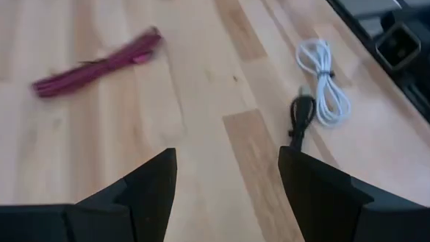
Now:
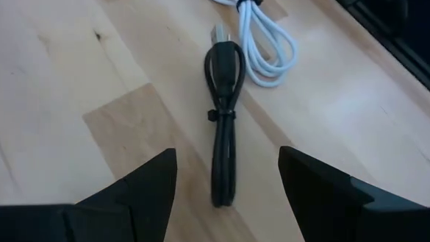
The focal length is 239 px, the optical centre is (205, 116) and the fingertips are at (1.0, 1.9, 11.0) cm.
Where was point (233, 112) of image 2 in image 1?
[302, 134]
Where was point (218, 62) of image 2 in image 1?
[300, 105]
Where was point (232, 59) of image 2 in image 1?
[308, 105]
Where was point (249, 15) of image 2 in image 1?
[324, 82]
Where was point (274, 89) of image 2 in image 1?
[333, 129]
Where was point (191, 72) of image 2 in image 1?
[282, 108]
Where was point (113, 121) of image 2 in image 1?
[237, 123]
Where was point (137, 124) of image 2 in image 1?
[248, 128]
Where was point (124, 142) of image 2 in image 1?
[241, 136]
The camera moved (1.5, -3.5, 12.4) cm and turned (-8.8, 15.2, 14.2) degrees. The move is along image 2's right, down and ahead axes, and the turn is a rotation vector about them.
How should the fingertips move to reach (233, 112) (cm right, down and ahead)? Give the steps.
In image 1: (302, 134)
Lens distortion: small
With the camera's turn undone = (302, 134) rotated by (8.8, -15.2, -14.2) degrees = (232, 82)
Parallax in y = 82 - 112 = -30 px
Pixels from centre = 82 - 116 = -34 px
Depth = (focal length * move down - pixels from centre * move ahead) / parallax = (239 * (-3.5) - (-34) * 12.4) / (-30) = (-836.5 - (-421.6)) / (-30) = -414.9 / (-30) = 13.8 cm
Right of the camera = (x - centre x) * depth / focal length = (233 - 205) * 13.8 / 239 = 1.6 cm
Down from the camera = (y - centre y) * depth / focal length = (112 - 116) * 13.8 / 239 = -0.2 cm
Offset = (right, down, depth) - fingertips = (1.6, -0.2, 13.8) - (1.0, 1.9, 11.0) = (0.6, -2.1, 2.8) cm
Between the fingers? no
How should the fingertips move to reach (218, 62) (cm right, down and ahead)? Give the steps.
In image 1: (300, 105)
Lens distortion: small
With the camera's turn undone = (300, 105) rotated by (8.8, -15.2, -14.2) degrees = (224, 55)
Parallax in y = 55 - 62 = -7 px, too small to triangulate
Depth ~ 15.3 cm
Right of the camera = (x - centre x) * depth / focal length = (218 - 205) * 15.3 / 239 = 0.8 cm
Down from the camera = (y - centre y) * depth / focal length = (62 - 116) * 15.3 / 239 = -3.5 cm
Offset = (right, down, depth) - fingertips = (0.8, -3.5, 15.3) - (1.0, 1.9, 11.0) = (-0.2, -5.4, 4.3) cm
Between the fingers? no
